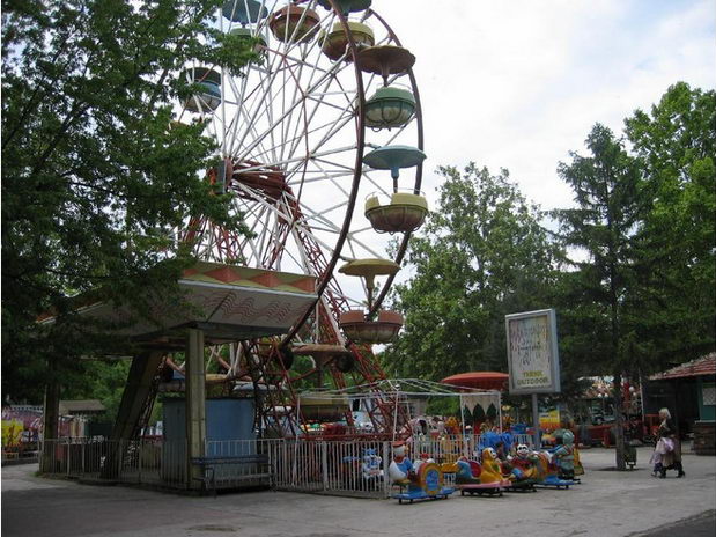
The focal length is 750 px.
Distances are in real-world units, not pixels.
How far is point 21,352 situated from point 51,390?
2.53 m

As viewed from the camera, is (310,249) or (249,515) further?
(310,249)

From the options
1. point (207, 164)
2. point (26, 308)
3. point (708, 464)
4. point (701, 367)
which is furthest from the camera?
point (701, 367)

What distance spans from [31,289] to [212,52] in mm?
5195

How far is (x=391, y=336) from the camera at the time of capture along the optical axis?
1953 cm

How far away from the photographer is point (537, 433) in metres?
17.0

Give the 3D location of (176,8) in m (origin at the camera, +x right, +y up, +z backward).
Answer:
(-3.20, 4.58, -13.20)

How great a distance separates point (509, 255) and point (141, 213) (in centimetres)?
2723

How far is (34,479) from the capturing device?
22304 mm

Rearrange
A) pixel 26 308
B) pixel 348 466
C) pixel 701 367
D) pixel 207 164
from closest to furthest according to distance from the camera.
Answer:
pixel 26 308 → pixel 207 164 → pixel 348 466 → pixel 701 367

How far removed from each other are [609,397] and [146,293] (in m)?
41.2

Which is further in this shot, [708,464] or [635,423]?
[635,423]

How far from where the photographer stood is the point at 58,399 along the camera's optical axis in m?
23.6

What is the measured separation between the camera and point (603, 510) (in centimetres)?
1248

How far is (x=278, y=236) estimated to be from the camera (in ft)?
72.1

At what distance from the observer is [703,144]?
3611 cm

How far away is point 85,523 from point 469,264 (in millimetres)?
28261

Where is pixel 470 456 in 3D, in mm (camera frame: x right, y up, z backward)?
(2587, -4334, -17264)

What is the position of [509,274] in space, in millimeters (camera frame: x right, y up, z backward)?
(7588, -319, -37494)

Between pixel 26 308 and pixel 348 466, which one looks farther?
pixel 348 466

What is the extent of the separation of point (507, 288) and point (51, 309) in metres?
26.9

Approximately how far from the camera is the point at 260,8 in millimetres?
24284

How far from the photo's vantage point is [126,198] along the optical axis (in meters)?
12.5
